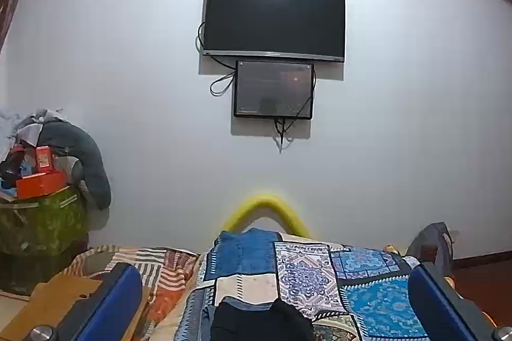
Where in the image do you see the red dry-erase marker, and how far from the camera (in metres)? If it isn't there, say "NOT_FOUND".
NOT_FOUND
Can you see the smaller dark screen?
yes
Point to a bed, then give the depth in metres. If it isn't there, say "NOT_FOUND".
(384, 298), 0.8 m
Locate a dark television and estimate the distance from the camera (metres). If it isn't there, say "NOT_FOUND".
(274, 18), 1.5 m
